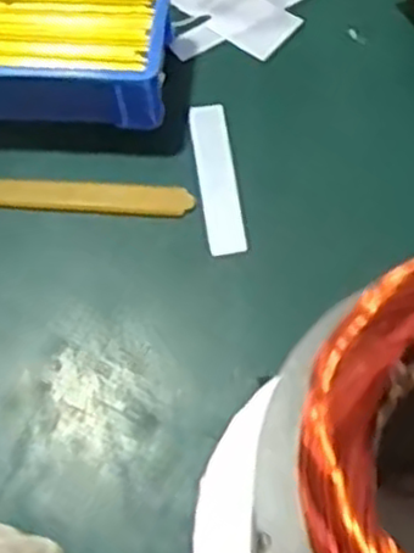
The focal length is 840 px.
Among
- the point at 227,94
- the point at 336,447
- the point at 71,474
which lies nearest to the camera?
the point at 336,447

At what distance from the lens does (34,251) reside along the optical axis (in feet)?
1.62

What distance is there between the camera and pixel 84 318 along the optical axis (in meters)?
0.48

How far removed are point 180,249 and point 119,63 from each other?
0.12 m

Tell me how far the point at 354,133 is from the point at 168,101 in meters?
0.12

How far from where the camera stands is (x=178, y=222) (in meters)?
0.50

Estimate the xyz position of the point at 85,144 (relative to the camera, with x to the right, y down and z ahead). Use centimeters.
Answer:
(-7.8, -8.6, 54.4)

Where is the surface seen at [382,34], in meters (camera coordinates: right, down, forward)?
(0.120, -0.166, 0.569)

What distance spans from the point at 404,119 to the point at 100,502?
0.982 feet

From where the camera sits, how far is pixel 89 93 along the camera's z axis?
512 mm

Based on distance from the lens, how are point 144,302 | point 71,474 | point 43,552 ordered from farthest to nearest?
point 144,302 > point 71,474 > point 43,552

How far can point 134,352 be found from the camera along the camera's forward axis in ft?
1.54

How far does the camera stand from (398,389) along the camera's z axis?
27.7cm

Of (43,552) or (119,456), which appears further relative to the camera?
(119,456)

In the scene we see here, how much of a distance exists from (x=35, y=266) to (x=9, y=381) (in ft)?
0.23

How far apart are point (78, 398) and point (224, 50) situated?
0.26 meters

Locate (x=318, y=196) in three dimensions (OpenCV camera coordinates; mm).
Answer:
(68, -49, 511)

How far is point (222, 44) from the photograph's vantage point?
571 millimetres

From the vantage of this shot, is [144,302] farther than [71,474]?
Yes

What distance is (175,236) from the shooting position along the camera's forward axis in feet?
1.64

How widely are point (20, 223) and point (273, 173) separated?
6.16 inches

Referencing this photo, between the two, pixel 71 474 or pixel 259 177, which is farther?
pixel 259 177

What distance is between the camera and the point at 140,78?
1.644ft
